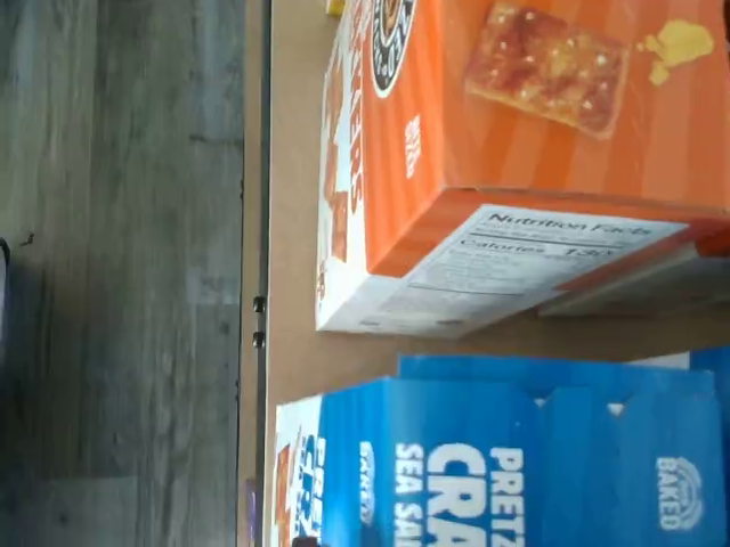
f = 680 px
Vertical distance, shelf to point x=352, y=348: 0 millimetres
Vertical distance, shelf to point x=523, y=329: 0 millimetres
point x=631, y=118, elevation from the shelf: 211 millimetres
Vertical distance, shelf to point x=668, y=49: 211 millimetres
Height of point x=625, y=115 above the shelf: 211 millimetres
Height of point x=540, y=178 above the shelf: 211 millimetres
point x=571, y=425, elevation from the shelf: 212 millimetres
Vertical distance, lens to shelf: 334 millimetres
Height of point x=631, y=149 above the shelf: 211 millimetres
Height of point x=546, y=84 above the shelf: 211 millimetres
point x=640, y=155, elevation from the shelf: 211 millimetres
